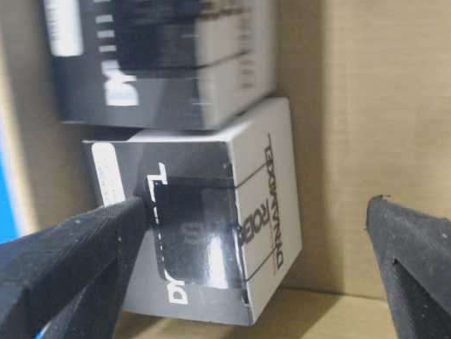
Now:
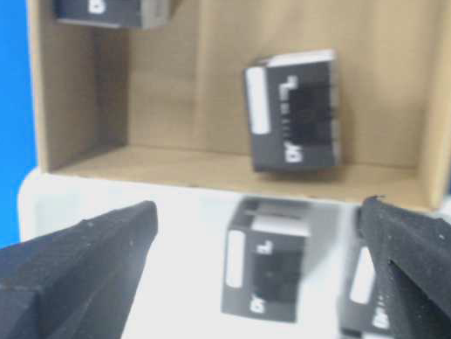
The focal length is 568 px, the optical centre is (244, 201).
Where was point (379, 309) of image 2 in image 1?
out of view
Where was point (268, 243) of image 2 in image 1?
out of view
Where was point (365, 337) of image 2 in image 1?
out of view
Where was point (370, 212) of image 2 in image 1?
moved
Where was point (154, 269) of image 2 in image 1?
out of view
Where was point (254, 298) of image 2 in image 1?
out of view
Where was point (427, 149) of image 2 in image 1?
out of view
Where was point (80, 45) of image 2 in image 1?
hidden
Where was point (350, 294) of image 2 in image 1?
out of view
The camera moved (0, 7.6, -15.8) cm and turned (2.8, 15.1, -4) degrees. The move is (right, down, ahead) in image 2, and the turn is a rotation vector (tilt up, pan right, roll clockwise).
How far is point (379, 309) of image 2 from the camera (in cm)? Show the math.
Same point in image 1: out of view, so can't triangulate
Depth by eye ~ 33.3 cm
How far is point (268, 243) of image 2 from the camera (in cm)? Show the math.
Same point in image 1: out of view, so can't triangulate
Depth by eye ~ 32.8 cm
